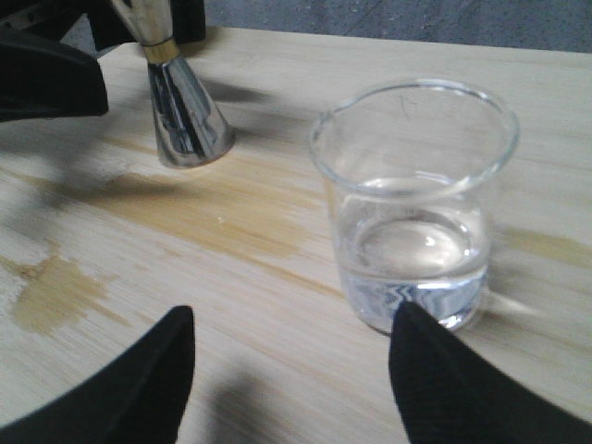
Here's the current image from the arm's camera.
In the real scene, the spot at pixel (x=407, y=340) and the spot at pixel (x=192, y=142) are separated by 147 mm, point to point.
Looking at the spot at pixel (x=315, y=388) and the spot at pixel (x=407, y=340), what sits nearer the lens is the spot at pixel (x=407, y=340).
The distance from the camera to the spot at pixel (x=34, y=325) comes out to 159 mm.
